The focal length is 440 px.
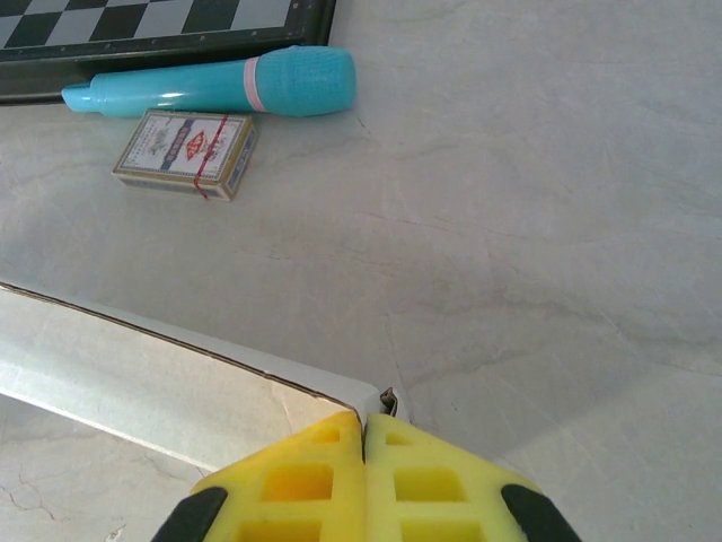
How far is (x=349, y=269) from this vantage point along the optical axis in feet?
0.86

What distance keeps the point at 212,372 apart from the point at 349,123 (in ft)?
0.82

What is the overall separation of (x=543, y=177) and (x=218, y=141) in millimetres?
212

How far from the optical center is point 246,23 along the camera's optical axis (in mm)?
315

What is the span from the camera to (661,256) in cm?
23.5

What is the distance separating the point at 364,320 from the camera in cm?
24.9

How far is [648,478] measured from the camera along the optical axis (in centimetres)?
19.4

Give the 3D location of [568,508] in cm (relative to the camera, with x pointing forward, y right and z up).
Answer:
(19.5, 9.4, -10.5)

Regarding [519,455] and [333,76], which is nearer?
[519,455]

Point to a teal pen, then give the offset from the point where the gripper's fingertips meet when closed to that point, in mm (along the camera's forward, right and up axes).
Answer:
[226, 84], offset (210, -91, 165)

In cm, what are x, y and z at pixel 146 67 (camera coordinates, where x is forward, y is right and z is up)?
(32.7, -15.6, 15.3)

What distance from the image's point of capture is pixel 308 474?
71mm

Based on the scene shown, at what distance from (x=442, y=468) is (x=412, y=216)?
21.3cm

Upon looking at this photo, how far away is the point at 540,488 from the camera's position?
0.20 meters

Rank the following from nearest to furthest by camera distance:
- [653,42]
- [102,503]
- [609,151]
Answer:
1. [102,503]
2. [609,151]
3. [653,42]

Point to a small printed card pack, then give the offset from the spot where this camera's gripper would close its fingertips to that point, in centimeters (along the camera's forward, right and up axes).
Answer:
(187,153), offset (20.8, -11.6, 11.6)

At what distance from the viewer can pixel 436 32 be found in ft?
1.11

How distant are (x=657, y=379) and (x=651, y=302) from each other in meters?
0.04

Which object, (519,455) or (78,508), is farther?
(78,508)

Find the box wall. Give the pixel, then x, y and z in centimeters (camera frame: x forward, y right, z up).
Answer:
(169, 377), at (10.4, -4.4, -2.5)
